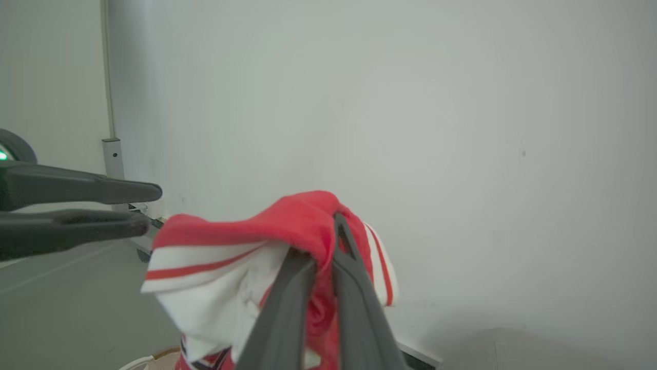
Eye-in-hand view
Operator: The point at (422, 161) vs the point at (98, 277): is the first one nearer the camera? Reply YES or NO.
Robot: YES
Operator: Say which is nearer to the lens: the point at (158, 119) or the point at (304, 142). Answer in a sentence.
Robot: Comparing how far the point at (158, 119) and the point at (304, 142) are from the camera, the nearer is the point at (304, 142).
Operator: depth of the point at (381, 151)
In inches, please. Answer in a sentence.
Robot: In camera coordinates, the point at (381, 151) has a depth of 21 in.
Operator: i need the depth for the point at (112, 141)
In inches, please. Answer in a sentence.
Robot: Judging by eye, the point at (112, 141) is 27 in from the camera.
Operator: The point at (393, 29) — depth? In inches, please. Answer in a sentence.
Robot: The image puts the point at (393, 29) at a depth of 18 in.
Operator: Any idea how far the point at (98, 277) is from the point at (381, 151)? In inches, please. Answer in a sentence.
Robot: The point at (98, 277) and the point at (381, 151) are 37 in apart.
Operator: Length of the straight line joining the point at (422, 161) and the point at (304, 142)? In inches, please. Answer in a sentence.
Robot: The 3D distance between the point at (422, 161) and the point at (304, 142) comes to 11 in.
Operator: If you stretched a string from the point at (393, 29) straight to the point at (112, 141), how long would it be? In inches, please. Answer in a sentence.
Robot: The real-world distance between the point at (393, 29) and the point at (112, 141) is approximately 31 in.
